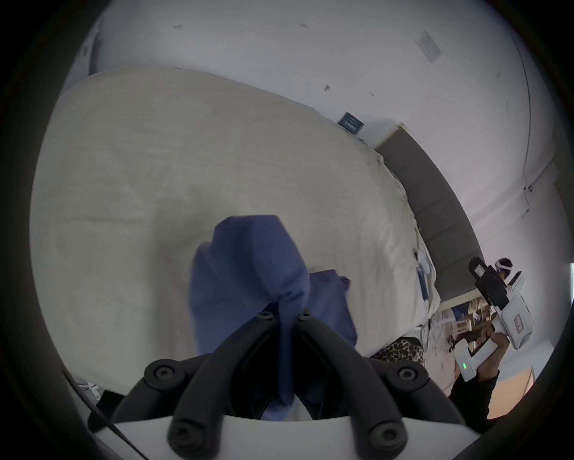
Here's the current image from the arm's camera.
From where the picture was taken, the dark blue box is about 1012 mm away.
